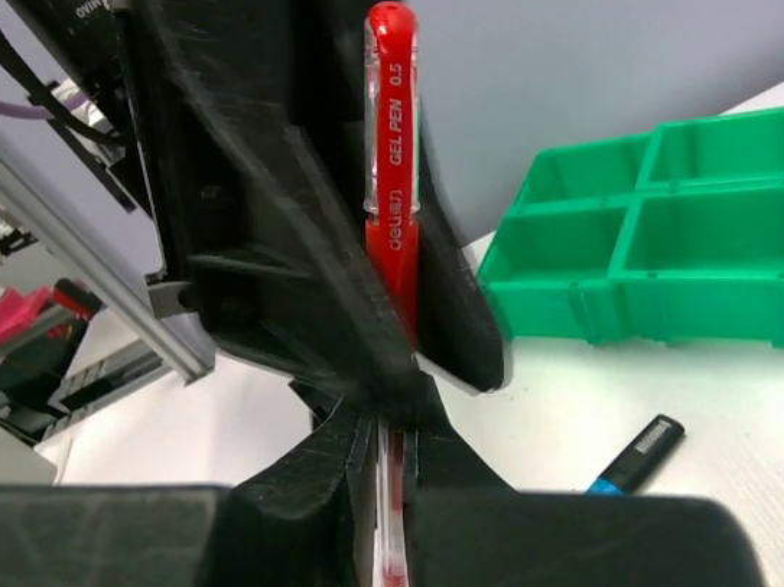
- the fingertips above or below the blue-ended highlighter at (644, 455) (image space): above
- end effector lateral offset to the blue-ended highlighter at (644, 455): right: 17.0 cm
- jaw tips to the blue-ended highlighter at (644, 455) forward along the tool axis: 10.7 cm
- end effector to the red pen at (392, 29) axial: 1.0 cm
